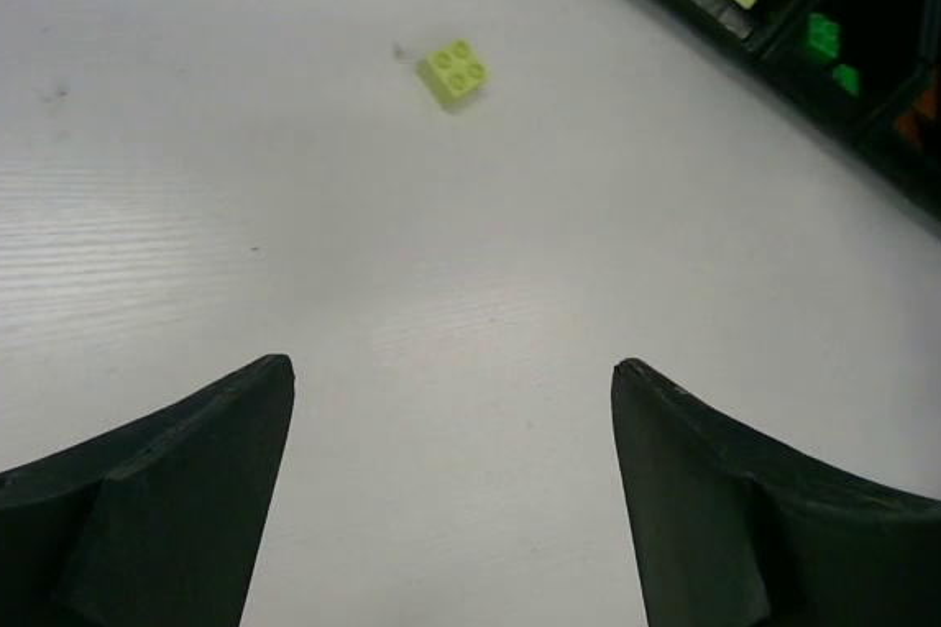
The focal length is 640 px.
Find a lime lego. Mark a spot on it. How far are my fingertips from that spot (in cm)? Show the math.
Where the fingertips would meet: at (447, 370), depth ~ 14.9 cm
Lime lego: at (454, 69), depth ~ 39.7 cm
Ahead = object depth - fingertip depth = 39.7 - 14.9 = 24.8 cm
Right of the fingertips ~ -0.5 cm
Down from the fingertips ~ -15.8 cm
Straight-line distance = sqrt(ahead**2 + right**2 + down**2) = sqrt(24.8**2 + (-0.5)**2 + (-15.8)**2) = 29.4 cm
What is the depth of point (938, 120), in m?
0.608
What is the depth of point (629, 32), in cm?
49.0
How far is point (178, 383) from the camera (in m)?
0.318
